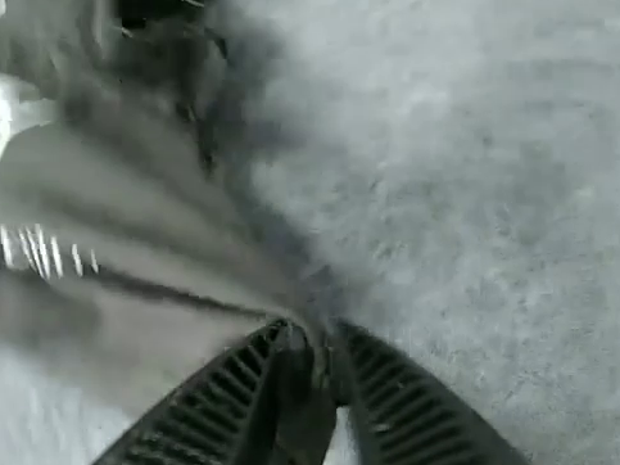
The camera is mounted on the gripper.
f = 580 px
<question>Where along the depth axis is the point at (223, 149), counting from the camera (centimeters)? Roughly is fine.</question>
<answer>Approximately 29 cm.</answer>
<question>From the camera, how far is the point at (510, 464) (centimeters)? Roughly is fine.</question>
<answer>Roughly 8 cm from the viewpoint.</answer>
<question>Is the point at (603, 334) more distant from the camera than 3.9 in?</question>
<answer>Yep</answer>
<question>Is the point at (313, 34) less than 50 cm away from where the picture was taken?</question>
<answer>Yep</answer>
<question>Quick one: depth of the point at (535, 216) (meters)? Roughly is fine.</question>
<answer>Looks like 0.26 m.</answer>
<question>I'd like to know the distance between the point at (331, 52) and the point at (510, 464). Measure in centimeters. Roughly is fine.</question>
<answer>Just about 25 cm.</answer>
